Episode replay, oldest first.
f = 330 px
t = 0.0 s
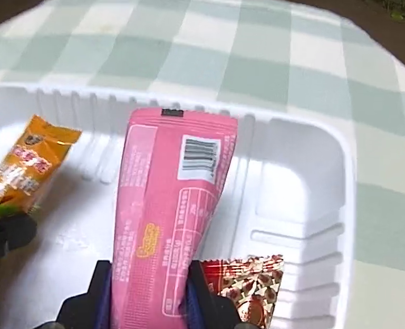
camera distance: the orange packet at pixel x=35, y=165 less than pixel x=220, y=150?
no
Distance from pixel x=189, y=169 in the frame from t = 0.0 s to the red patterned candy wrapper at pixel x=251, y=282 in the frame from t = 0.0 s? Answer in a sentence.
A straight line from the red patterned candy wrapper at pixel x=251, y=282 in the frame from t = 0.0 s to pixel x=189, y=169 in the frame from t = 0.0 s would be 0.065 m long.
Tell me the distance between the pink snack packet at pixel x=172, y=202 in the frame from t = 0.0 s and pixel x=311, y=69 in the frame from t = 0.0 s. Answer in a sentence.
A string stretched from the pink snack packet at pixel x=172, y=202 in the frame from t = 0.0 s to pixel x=311, y=69 in the frame from t = 0.0 s would measure 0.198 m.
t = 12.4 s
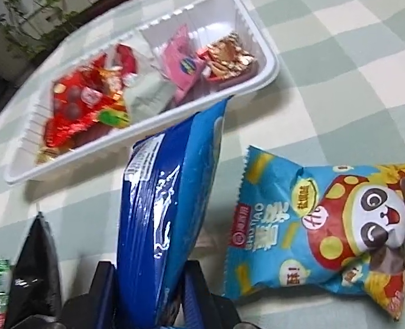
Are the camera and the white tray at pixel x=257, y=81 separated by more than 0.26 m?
no
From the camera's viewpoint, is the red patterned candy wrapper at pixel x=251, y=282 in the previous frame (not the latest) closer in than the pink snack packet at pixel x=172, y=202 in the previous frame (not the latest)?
no
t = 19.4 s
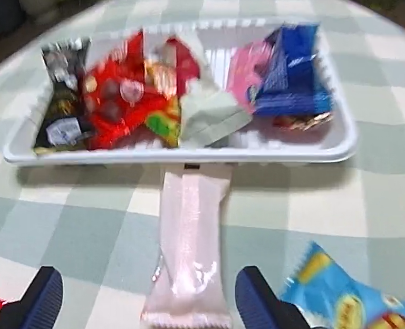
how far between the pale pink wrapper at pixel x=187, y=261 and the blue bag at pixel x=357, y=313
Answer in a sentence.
In the real scene, the pale pink wrapper at pixel x=187, y=261 and the blue bag at pixel x=357, y=313 are separated by 0.089 m, point to point.
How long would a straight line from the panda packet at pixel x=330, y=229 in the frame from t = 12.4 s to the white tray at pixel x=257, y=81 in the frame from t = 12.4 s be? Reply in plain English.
Straight-line distance, the panda packet at pixel x=330, y=229 in the frame from t = 12.4 s to the white tray at pixel x=257, y=81 in the frame from t = 12.4 s: 0.119 m.
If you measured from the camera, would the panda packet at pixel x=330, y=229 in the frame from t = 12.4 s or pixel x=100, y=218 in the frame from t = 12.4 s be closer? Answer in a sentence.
Out of the panda packet at pixel x=330, y=229 in the frame from t = 12.4 s and pixel x=100, y=218 in the frame from t = 12.4 s, closest to the camera is the panda packet at pixel x=330, y=229 in the frame from t = 12.4 s.
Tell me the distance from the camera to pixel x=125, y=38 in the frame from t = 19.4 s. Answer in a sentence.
The distance from the camera to pixel x=125, y=38 in the frame from t = 19.4 s is 0.326 m.
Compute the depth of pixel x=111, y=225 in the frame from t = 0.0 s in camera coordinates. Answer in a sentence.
The z-distance from the camera to pixel x=111, y=225 in the frame from t = 0.0 s is 0.177 m.
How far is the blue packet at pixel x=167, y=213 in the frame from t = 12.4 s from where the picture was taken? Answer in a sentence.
In camera coordinates, the blue packet at pixel x=167, y=213 in the frame from t = 12.4 s has a depth of 0.114 m.
